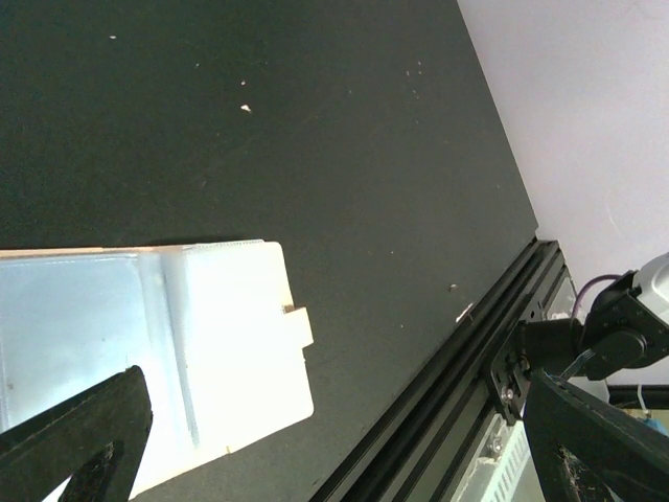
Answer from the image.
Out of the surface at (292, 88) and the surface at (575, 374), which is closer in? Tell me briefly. the surface at (292, 88)
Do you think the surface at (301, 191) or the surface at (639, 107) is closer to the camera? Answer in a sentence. It looks like the surface at (301, 191) is nearer.
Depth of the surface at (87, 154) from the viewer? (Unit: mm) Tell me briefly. 185 millimeters from the camera.
